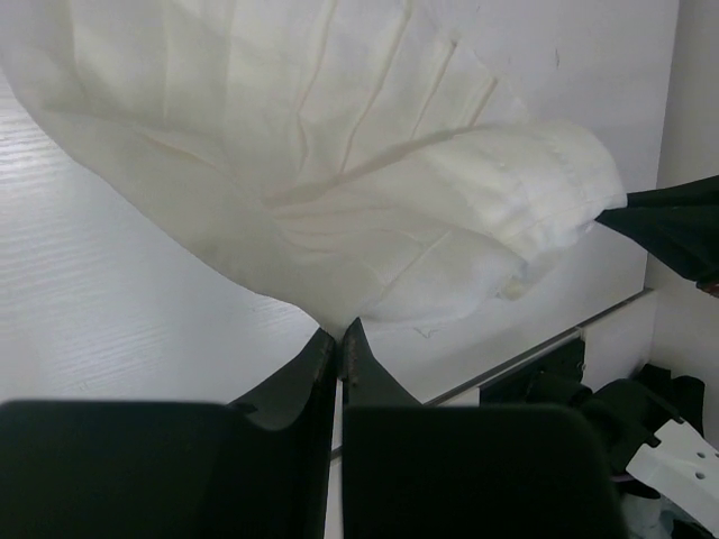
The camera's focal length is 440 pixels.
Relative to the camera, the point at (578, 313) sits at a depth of 59 centimeters.
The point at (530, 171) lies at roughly 29 centimeters from the camera.
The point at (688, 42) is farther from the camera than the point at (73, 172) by 30 centimeters.
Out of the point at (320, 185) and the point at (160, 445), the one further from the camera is the point at (320, 185).
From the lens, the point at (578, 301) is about 59 centimeters away.
